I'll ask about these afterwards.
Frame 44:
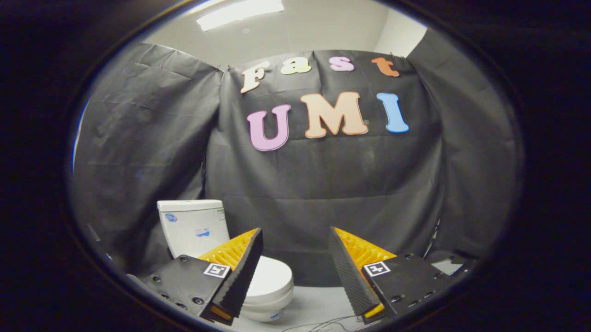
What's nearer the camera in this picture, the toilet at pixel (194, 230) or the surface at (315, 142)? toilet at pixel (194, 230)
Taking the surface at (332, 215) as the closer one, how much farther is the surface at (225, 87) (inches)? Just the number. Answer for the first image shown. 9.0
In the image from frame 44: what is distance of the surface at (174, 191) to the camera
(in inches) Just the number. 26.8
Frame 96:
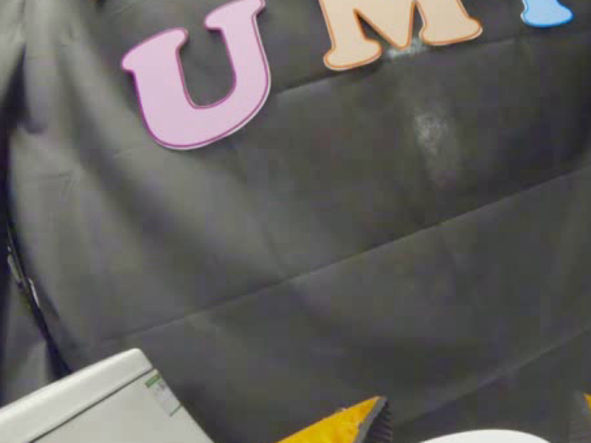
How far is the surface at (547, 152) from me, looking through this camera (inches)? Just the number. 29.2
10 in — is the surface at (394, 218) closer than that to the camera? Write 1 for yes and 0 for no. 0
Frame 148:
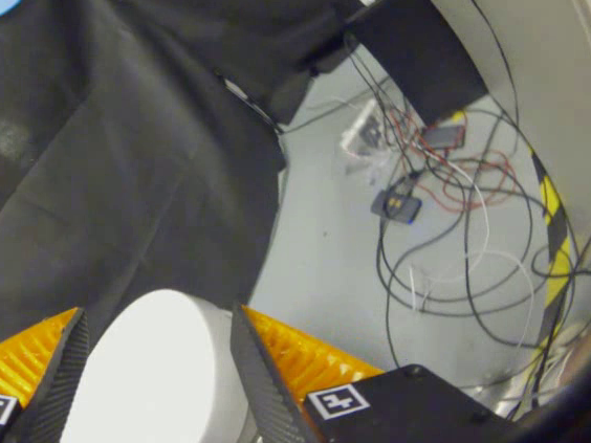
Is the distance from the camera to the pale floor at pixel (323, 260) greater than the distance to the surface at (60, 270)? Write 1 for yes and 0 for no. 1
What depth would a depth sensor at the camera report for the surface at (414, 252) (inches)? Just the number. 25.0
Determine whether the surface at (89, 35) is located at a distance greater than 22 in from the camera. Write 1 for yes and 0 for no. 1
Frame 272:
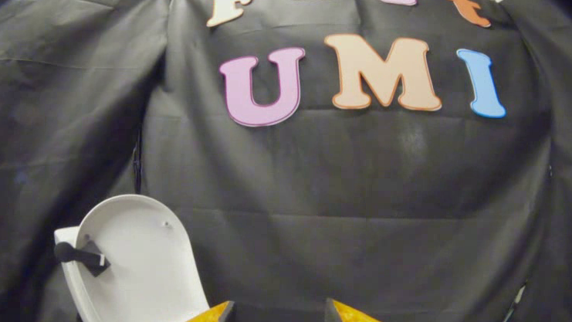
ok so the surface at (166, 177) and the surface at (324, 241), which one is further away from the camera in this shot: surface at (166, 177)
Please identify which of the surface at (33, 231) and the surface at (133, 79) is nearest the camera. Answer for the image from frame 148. surface at (33, 231)
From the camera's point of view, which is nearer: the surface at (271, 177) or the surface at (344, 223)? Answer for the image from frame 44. surface at (344, 223)
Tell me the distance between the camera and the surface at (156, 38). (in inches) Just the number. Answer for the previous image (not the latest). 35.0
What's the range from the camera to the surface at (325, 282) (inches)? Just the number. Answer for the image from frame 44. 27.6
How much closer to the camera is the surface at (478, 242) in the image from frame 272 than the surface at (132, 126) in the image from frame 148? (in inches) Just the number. 8.4
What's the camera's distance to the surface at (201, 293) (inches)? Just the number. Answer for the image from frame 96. 30.4
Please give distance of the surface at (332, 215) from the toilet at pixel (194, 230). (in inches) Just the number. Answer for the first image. 27.5
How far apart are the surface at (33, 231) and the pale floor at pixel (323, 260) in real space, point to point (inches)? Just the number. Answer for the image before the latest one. 26.1
